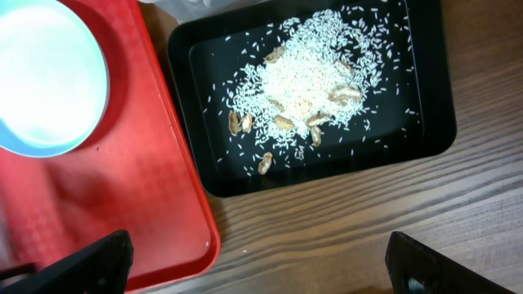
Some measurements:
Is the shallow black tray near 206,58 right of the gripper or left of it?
left
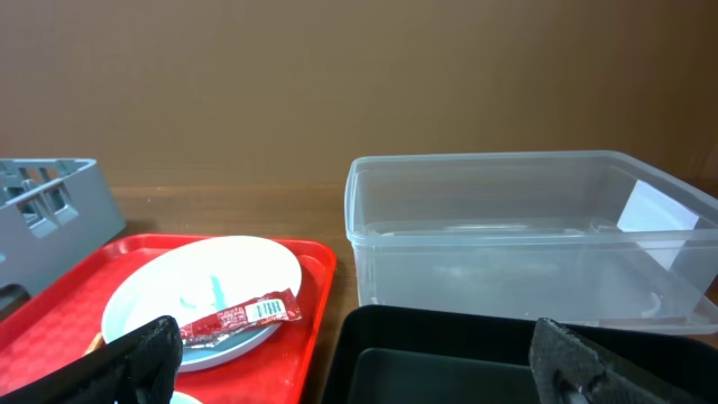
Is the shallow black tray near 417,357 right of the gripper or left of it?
right
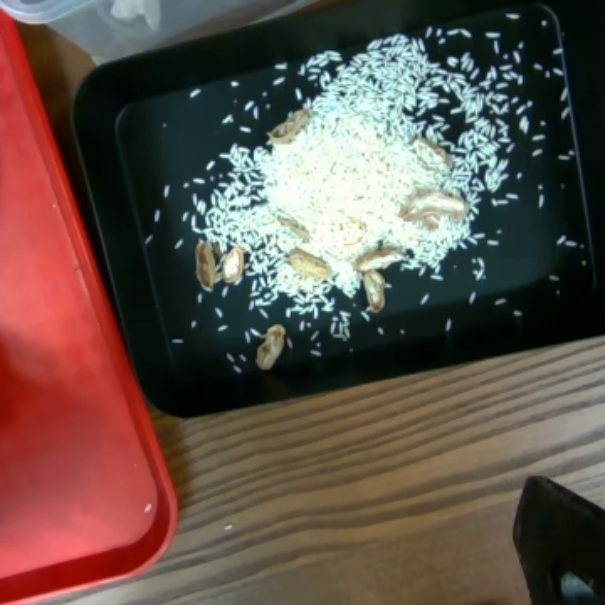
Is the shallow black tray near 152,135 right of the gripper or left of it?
left
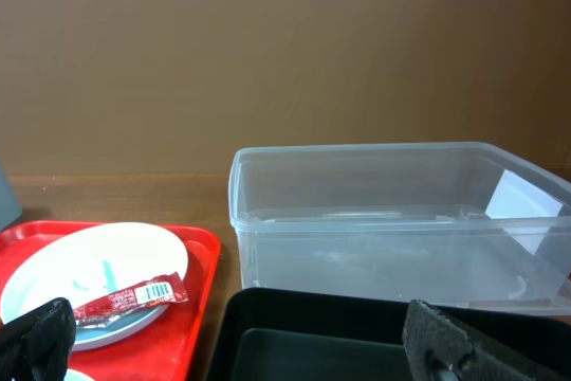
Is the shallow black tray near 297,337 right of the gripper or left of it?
right
